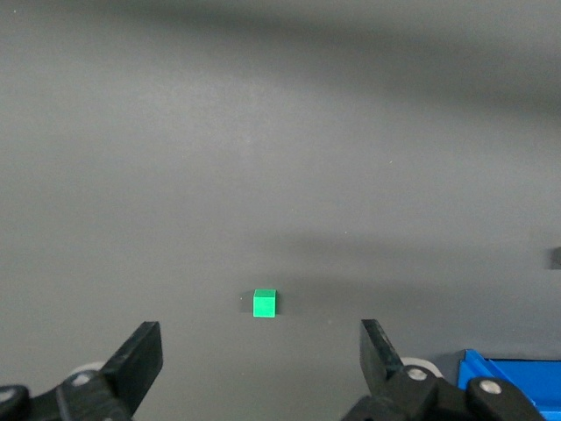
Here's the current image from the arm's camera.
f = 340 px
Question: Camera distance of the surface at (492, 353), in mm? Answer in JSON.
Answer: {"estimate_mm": 600}

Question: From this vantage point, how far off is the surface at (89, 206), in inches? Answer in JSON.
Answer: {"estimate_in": 22.5}

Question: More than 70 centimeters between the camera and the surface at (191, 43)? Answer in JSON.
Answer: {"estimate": false}

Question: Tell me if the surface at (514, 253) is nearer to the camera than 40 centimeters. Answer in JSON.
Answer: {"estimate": false}

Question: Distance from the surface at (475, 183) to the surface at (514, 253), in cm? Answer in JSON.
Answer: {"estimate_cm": 14.1}

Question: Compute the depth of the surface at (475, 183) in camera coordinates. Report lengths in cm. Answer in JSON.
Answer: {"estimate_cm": 55.9}

